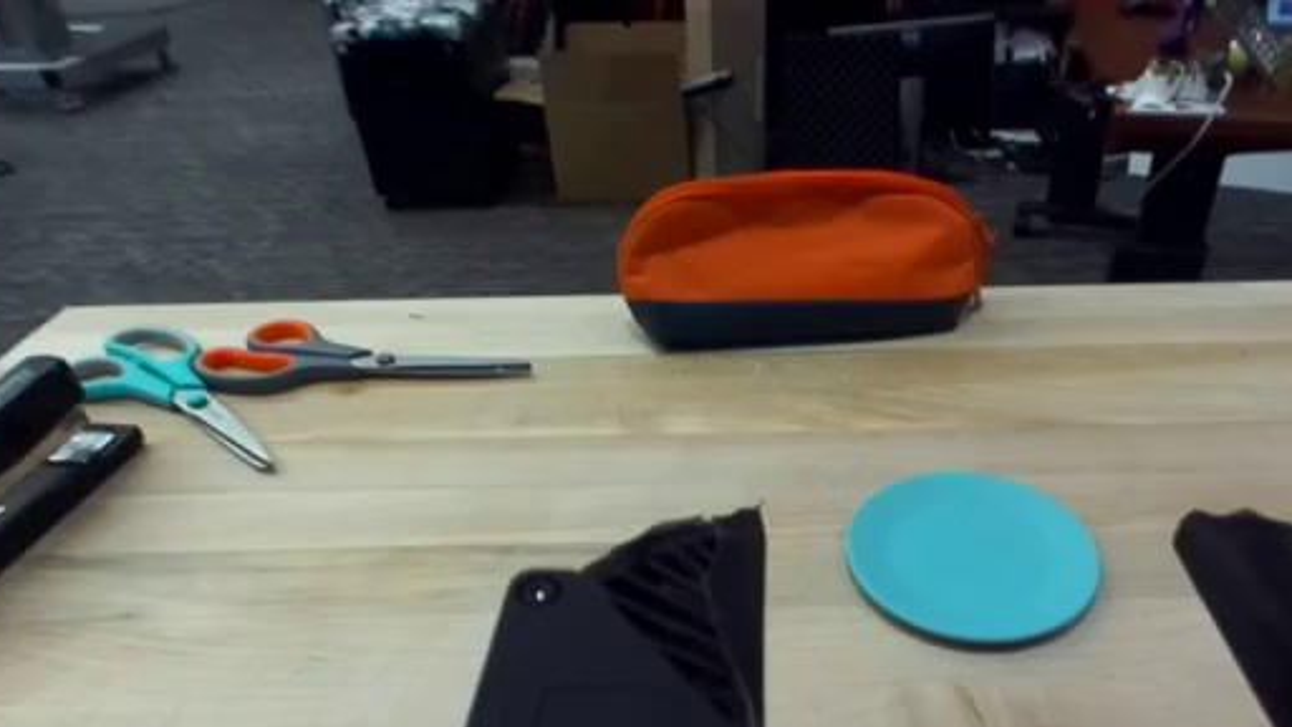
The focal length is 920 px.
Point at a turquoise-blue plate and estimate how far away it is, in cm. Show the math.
Position in the image: (970, 556)
Opposite edges: (849, 560), (1098, 560)
Size in the image = 1098 - 849 = 249 px
Real size ≈ 11.4 cm
Distance from the camera = focal length × real size / size in the image = 920 × 11.4 / 249 = 42.1 cm
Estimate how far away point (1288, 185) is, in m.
3.12
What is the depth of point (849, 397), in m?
0.55
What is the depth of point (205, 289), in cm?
279.4
